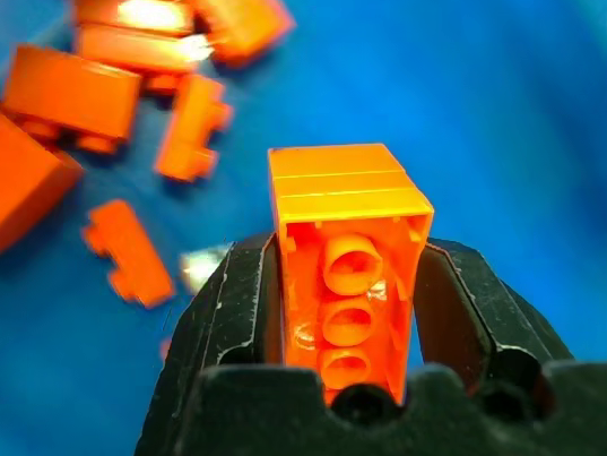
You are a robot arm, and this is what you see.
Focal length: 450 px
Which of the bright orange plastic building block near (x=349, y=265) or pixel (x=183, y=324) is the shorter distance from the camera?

pixel (x=183, y=324)

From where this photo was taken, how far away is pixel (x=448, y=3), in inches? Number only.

7

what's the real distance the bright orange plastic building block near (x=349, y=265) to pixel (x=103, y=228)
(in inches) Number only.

3

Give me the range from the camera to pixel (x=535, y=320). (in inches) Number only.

3

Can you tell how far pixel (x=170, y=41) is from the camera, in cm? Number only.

13

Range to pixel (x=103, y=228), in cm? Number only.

13

